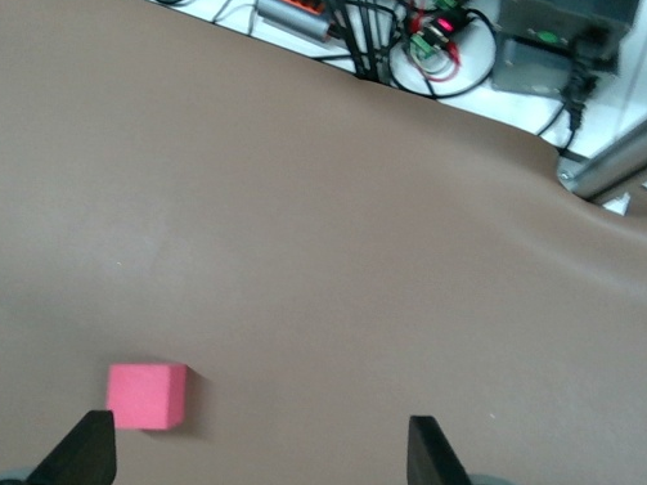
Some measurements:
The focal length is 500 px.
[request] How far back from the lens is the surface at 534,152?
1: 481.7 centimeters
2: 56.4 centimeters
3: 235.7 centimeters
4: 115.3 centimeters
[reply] 2
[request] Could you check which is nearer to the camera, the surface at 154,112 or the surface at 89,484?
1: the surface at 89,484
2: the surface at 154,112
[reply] 1
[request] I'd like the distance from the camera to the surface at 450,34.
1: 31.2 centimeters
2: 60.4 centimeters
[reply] 2
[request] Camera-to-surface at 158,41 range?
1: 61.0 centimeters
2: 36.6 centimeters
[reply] 1
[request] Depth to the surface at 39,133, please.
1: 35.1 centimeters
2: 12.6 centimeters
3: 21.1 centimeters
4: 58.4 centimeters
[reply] 4
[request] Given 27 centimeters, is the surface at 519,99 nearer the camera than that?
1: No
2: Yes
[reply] 1
